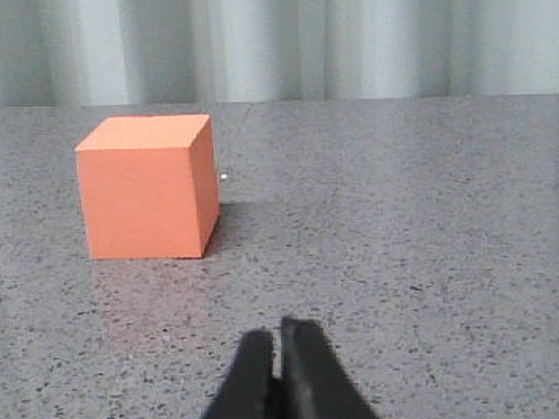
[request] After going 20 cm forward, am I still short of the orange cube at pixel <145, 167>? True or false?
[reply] True.
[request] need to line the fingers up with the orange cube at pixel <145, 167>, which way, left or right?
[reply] Left.
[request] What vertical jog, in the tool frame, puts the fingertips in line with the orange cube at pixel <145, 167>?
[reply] 6.4 cm down.
